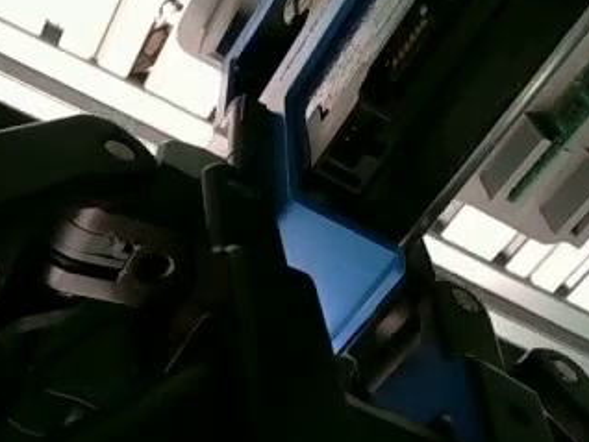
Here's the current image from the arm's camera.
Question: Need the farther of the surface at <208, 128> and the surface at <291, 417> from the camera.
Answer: The surface at <208, 128>.

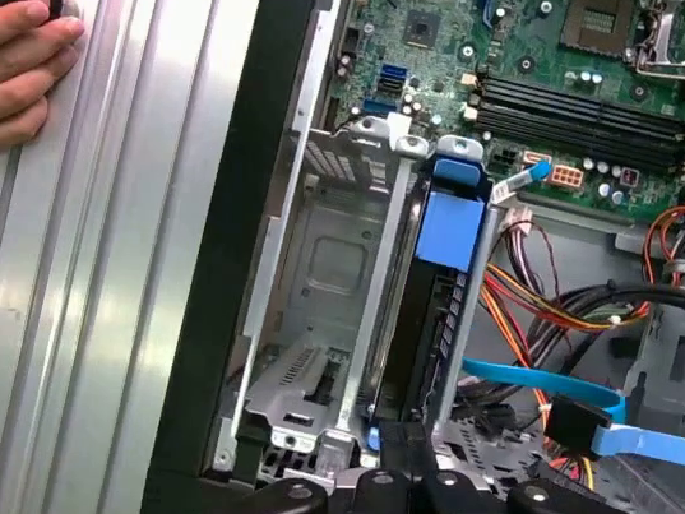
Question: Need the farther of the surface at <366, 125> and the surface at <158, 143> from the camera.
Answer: The surface at <158, 143>.

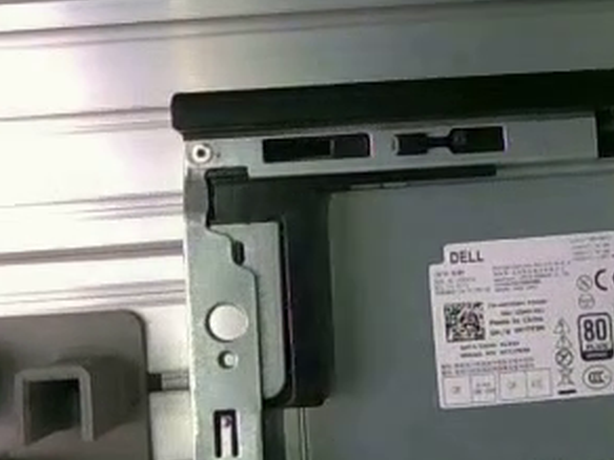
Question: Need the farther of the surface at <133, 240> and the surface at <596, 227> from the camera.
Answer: The surface at <133, 240>.

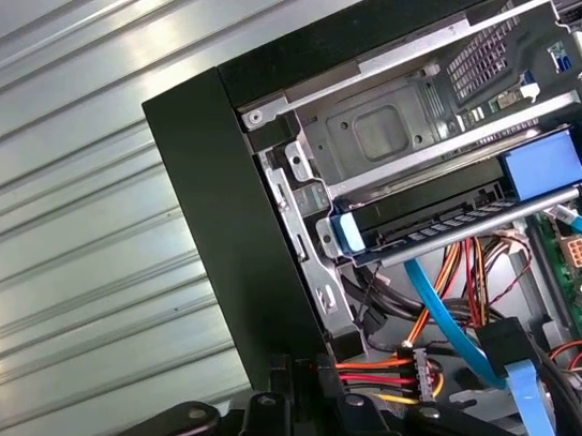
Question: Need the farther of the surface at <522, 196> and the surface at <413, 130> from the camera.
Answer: The surface at <413, 130>.

